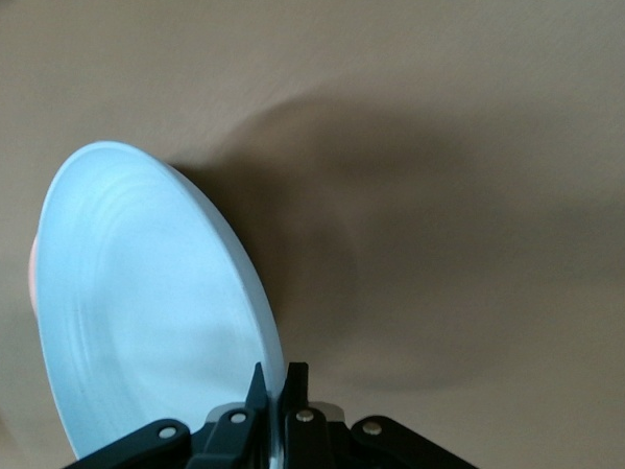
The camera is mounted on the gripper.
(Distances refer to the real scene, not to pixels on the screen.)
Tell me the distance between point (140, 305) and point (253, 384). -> 11.7 cm
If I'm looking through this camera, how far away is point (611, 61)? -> 16.0 cm
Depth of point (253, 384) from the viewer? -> 14.1 cm
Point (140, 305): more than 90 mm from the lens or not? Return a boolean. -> true
